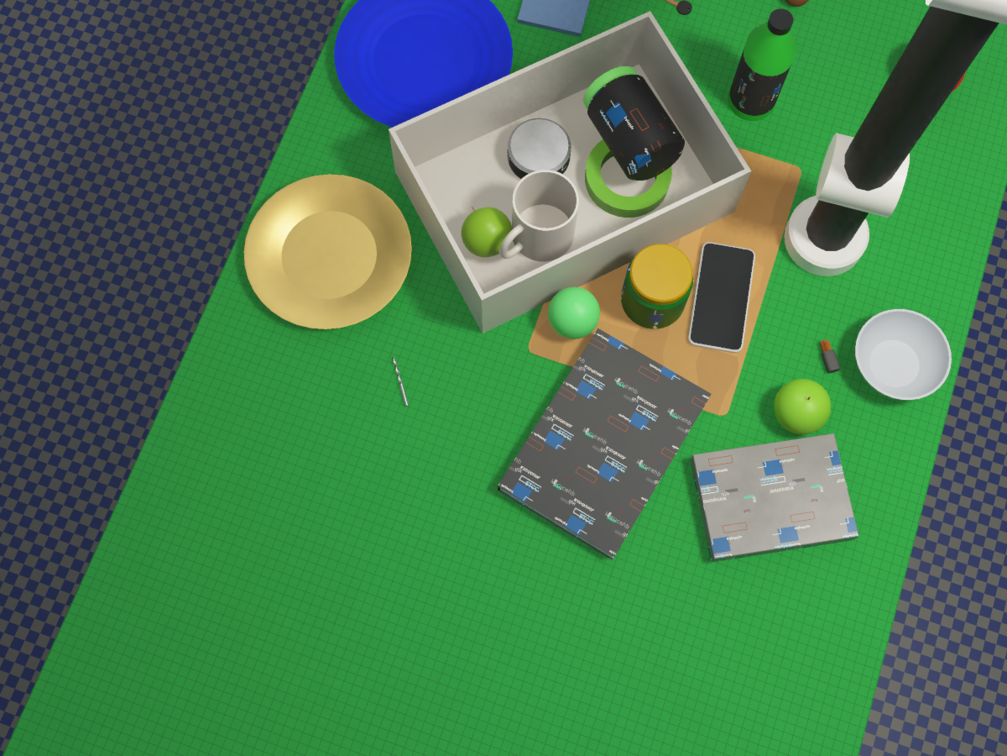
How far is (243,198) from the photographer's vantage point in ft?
8.787

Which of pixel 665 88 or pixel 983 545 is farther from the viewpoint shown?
pixel 983 545

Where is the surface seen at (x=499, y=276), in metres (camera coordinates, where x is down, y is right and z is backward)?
(-0.133, -0.005, -1.719)

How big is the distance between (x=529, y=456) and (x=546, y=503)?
0.206ft

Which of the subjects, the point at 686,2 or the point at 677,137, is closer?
the point at 677,137

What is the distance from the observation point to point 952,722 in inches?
93.33

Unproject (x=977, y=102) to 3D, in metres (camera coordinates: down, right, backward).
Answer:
(-0.382, 0.656, -1.807)

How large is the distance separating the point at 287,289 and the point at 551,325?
0.350 metres

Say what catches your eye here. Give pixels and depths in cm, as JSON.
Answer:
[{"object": "book", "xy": [604, 443], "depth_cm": 162.9}, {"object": "bottle", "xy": [763, 67], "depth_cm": 166.8}]

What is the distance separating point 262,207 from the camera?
1.731 m

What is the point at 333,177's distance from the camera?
1.746 m

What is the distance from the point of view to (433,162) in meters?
1.769

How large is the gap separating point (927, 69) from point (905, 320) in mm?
490

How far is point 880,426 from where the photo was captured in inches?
65.51

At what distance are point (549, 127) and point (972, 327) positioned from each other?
1246mm

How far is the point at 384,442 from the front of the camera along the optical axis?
1653mm

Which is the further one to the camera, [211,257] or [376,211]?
[211,257]

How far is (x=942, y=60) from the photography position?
123.1 centimetres
